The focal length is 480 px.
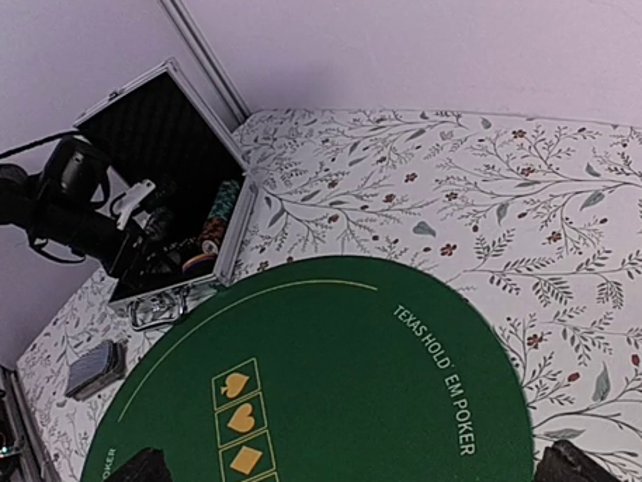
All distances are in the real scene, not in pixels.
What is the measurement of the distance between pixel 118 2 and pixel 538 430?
94.7cm

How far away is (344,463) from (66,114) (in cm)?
77.0

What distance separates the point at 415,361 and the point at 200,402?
231mm

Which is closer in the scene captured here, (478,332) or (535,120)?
(478,332)

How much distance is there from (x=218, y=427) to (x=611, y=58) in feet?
1.815

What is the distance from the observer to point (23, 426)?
595 mm

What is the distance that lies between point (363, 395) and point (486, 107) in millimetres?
411

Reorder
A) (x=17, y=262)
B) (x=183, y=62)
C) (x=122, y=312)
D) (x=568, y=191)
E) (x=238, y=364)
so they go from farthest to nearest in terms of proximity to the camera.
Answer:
1. (x=183, y=62)
2. (x=17, y=262)
3. (x=122, y=312)
4. (x=238, y=364)
5. (x=568, y=191)

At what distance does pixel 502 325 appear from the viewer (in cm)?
37.9

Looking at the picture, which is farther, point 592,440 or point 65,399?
point 65,399

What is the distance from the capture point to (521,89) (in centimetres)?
53.0

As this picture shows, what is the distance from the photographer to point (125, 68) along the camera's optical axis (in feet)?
2.751

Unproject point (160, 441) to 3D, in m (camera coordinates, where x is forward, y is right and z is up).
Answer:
(0.456, -0.170, -0.211)

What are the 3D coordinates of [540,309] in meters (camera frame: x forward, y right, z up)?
(0.369, 0.183, -0.059)

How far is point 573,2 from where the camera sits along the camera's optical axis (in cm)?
39.7

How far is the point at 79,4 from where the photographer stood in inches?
29.18

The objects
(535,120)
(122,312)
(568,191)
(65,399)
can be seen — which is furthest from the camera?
(122,312)

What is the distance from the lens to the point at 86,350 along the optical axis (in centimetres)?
64.8

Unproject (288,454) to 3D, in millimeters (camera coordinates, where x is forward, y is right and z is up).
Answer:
(382, -29, -182)

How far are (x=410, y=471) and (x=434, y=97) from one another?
0.499 m

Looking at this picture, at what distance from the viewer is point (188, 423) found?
0.457m

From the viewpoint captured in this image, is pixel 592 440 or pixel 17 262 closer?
pixel 592 440

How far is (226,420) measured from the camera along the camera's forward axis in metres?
0.439
